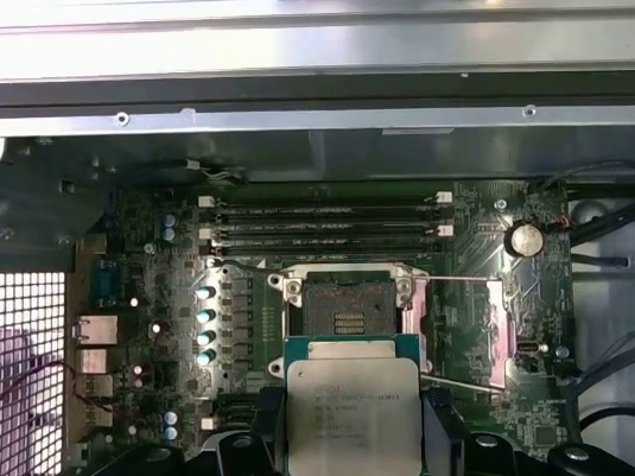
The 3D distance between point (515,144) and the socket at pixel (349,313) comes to 14.2 cm.
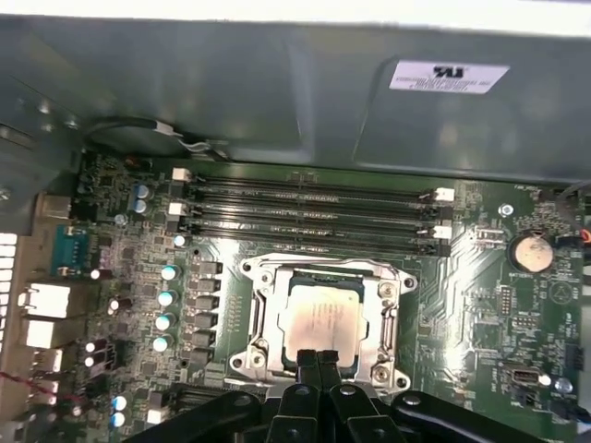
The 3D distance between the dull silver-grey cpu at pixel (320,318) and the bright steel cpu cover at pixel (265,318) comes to 3.2 cm.
